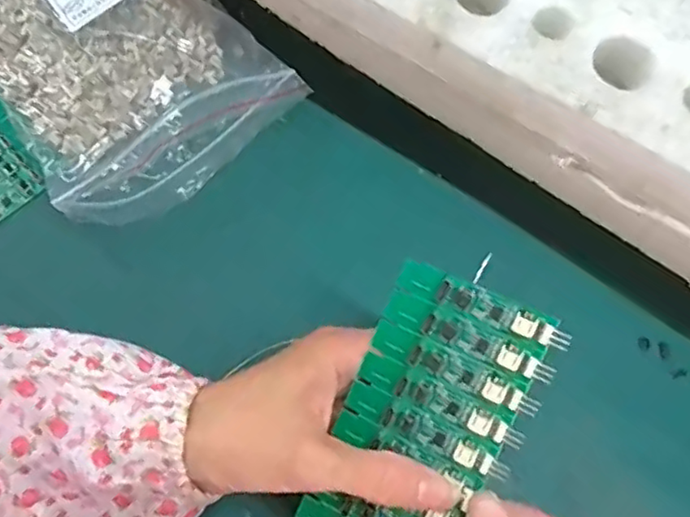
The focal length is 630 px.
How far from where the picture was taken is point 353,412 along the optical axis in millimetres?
272

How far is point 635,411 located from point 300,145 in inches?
9.21

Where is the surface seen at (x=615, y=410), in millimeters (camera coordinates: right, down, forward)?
(143, 81, 356)

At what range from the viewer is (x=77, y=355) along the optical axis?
0.280 metres

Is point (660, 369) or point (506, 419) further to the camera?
point (660, 369)

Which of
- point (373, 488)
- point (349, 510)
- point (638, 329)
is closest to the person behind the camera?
point (373, 488)

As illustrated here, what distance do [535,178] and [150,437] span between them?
22.9 cm

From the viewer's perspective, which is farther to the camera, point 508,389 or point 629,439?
point 629,439

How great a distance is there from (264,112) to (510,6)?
14.5cm

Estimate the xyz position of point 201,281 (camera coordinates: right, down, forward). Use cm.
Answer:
(-8.5, 1.3, 36.6)

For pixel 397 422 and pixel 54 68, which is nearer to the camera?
pixel 397 422

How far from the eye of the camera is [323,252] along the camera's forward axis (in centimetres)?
38.5

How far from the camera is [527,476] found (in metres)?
0.335

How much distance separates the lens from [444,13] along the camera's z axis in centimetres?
28.5

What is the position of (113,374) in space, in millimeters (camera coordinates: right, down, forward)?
(-105, 52, 277)

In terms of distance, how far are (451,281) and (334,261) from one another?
0.137 m

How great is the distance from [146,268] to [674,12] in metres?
0.290

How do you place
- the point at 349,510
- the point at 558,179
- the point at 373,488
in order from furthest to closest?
the point at 558,179
the point at 349,510
the point at 373,488

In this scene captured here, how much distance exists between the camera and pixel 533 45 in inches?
11.16

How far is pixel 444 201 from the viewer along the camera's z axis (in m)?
0.391

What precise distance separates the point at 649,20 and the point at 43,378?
30.2 centimetres

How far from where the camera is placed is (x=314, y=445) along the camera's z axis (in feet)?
0.789

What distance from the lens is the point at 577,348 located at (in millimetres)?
364
